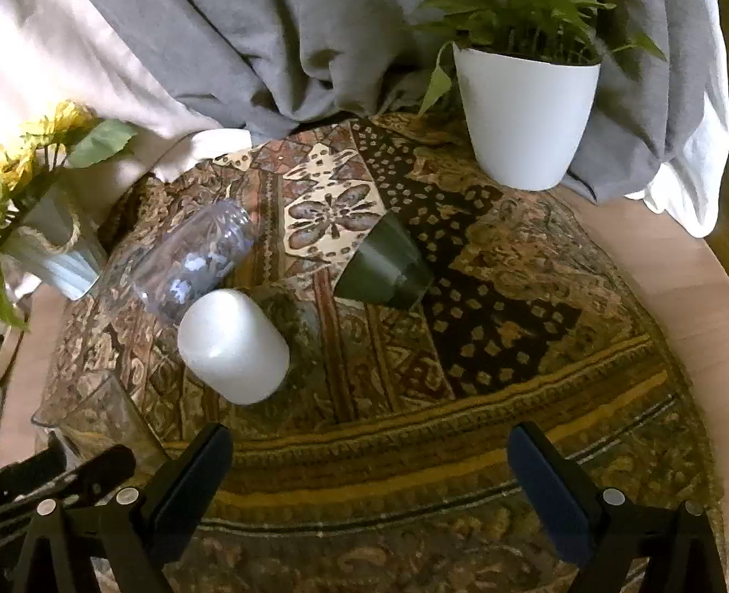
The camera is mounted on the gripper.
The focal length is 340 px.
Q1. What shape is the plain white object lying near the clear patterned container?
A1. It is roughly a cylinder with rounded edges.

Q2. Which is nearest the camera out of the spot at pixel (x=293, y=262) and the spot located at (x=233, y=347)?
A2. spot located at (x=233, y=347)

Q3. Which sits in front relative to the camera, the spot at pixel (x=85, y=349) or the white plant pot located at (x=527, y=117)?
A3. white plant pot located at (x=527, y=117)

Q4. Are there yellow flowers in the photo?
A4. Yes, there are yellow flowers on the left side.

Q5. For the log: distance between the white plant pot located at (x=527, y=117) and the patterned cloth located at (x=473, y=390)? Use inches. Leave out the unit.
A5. 8.9

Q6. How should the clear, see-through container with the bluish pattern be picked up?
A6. Grip it gently around its sides, in case it is breakable.

